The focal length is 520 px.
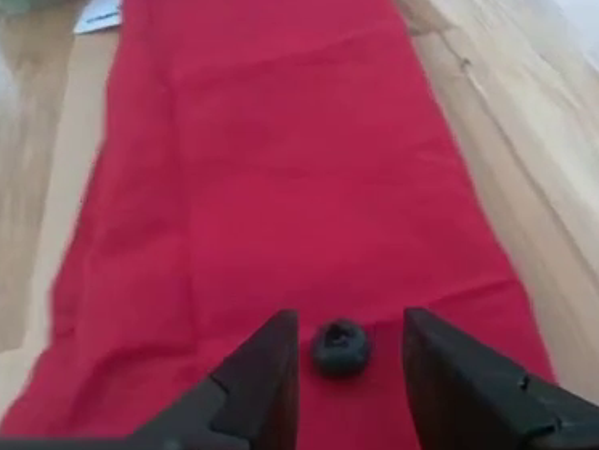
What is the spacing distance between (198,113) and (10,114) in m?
0.089

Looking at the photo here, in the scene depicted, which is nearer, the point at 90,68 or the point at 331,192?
the point at 331,192

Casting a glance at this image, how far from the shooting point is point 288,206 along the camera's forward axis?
0.533 ft

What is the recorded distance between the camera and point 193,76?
0.203 meters

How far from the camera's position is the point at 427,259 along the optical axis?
0.481ft

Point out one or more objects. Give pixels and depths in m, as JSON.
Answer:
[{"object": "small dark berry", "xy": [341, 344], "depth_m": 0.128}, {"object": "red cloth", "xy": [270, 187], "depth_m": 0.168}]

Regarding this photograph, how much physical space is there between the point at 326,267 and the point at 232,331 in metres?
0.032

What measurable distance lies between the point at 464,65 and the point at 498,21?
36mm

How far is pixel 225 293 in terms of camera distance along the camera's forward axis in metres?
0.145

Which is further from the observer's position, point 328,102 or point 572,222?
point 328,102

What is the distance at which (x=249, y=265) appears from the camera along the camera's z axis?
15.0 cm

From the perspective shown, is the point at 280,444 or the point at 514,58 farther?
the point at 514,58

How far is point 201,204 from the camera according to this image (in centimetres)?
16.5

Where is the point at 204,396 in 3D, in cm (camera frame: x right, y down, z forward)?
(-1.2, 2.2, 6.7)

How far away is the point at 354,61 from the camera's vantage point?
0.664ft

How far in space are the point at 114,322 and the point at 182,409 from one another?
84 mm

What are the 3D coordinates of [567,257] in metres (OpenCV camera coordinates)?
(0.078, 0.010, 0.149)

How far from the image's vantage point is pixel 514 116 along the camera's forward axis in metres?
0.188
